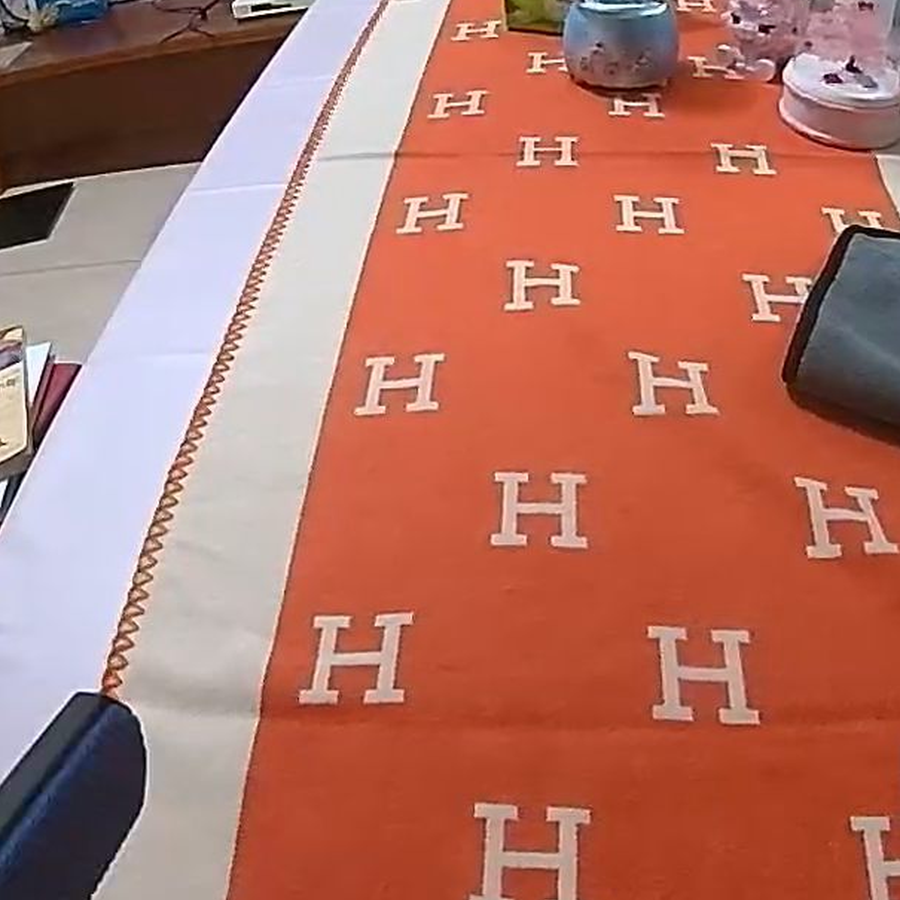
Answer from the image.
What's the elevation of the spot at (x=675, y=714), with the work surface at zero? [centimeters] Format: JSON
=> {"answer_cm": 0.0}
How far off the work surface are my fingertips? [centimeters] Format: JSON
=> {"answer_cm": 23.4}
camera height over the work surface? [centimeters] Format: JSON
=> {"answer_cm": 35.3}
